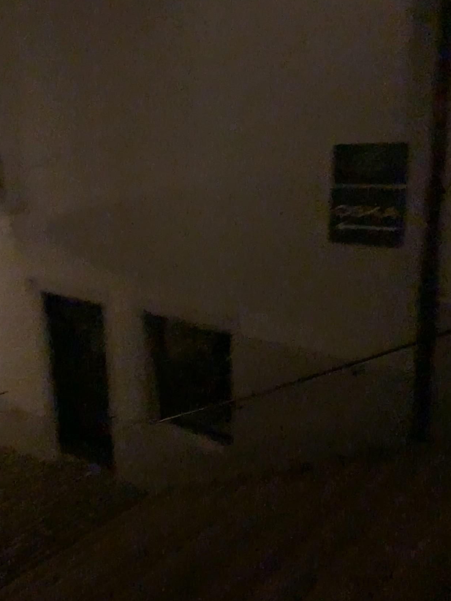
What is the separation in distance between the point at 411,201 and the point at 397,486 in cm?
186

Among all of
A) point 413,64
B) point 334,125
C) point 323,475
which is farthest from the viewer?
point 323,475

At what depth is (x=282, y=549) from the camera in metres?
3.28

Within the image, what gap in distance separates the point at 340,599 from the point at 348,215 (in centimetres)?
261

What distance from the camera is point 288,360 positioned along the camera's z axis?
4.95 m

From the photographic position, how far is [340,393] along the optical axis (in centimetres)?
466

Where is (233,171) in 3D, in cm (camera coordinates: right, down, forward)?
(6, -106, 480)

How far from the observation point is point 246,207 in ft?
15.8

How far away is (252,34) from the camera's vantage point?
4.39 m

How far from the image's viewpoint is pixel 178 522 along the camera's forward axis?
184 inches

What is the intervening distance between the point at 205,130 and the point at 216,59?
56 cm

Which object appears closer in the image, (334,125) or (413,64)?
(413,64)

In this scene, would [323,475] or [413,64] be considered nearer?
[413,64]

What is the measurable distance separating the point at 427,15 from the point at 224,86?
5.38 feet

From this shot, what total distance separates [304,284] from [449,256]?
118 cm

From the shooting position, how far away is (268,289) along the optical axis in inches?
192

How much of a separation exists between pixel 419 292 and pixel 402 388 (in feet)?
2.55

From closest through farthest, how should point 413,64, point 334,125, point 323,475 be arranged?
point 413,64 → point 334,125 → point 323,475

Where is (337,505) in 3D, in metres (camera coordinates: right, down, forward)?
(0.71, 1.30, 3.67)

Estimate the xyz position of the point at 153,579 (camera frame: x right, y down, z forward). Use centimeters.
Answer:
(-45, 176, 364)

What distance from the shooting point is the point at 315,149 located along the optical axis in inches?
169

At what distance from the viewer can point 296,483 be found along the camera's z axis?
14.7 ft
